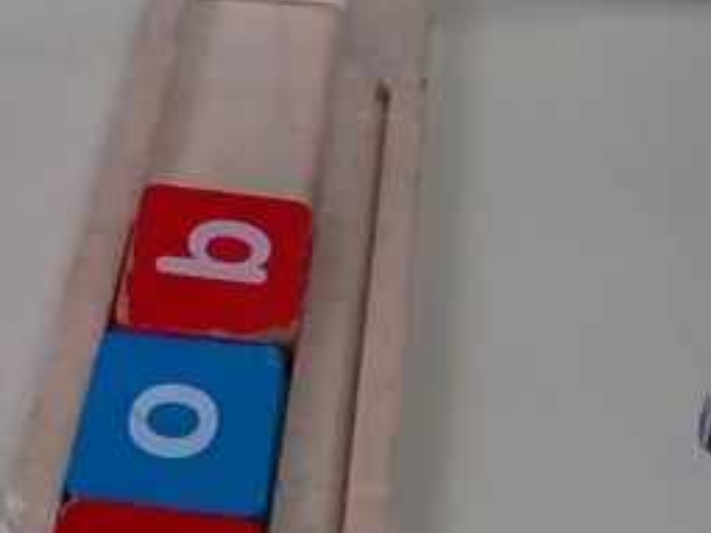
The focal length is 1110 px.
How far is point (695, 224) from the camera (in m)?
0.21
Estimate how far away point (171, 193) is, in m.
0.20
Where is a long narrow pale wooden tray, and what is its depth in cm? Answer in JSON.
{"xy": [274, 82], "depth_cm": 22.9}
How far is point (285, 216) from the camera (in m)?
0.20
